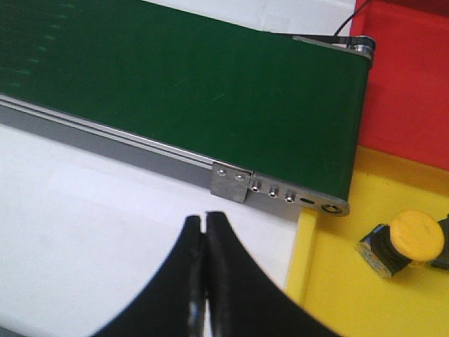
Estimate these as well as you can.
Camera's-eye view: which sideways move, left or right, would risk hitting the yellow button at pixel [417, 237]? right
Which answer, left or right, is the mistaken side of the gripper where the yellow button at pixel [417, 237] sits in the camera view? left
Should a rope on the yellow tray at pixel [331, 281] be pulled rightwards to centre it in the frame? no
